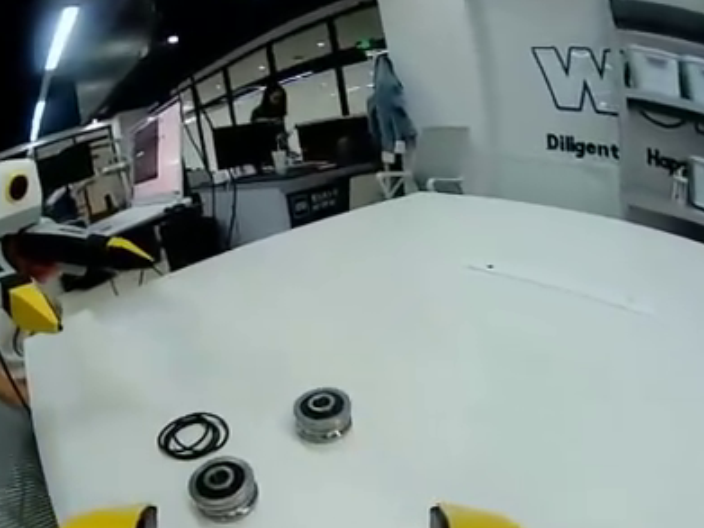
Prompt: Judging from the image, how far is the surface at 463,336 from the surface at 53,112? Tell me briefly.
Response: Around 5353 mm.

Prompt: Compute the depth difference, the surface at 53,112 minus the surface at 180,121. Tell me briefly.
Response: The surface at 53,112 is 2776 mm farther back.

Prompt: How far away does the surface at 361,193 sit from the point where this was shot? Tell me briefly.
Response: Its depth is about 2565 mm.

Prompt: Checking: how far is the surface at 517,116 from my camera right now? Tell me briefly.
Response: Its depth is about 2345 mm.

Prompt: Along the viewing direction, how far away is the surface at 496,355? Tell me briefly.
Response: 329 mm.

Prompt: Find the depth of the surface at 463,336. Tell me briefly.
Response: It's about 368 mm away.

